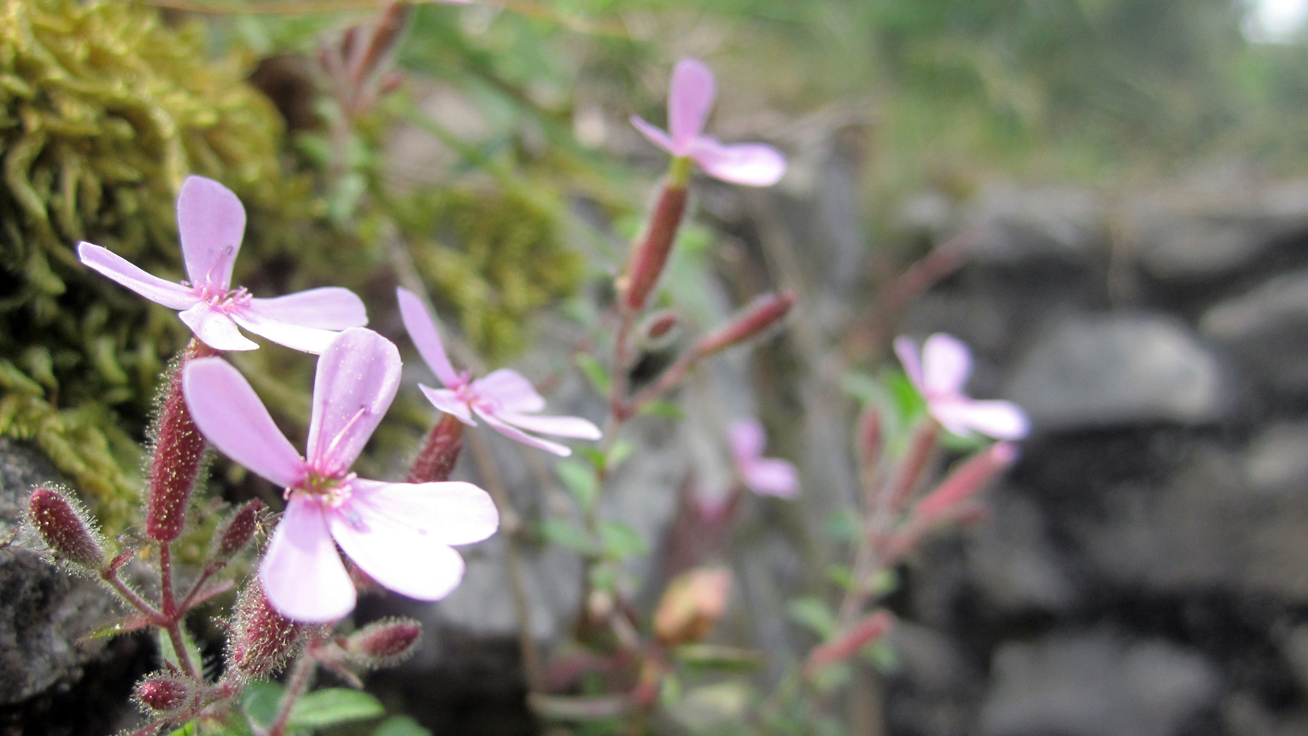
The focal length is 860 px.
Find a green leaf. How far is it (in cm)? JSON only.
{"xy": [334, 707], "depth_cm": 4.8}
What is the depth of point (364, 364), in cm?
3.8
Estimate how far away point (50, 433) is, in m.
0.05
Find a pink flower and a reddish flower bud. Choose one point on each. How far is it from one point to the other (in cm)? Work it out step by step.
Pink flower: at (336, 493), depth ≈ 3.8 cm
Reddish flower bud: at (174, 455), depth ≈ 4.1 cm
Offset in the image plane ≈ 0.9 cm
Depth offset = 4.1 - 3.8 = 0.3 cm
Straight-line distance = sqrt(offset in the image plane^2 + depth offset^2) = sqrt(0.9^2 + 0.3^2) = 0.9 cm
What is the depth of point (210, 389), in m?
0.03
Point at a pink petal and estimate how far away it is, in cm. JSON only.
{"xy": [433, 509], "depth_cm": 3.9}
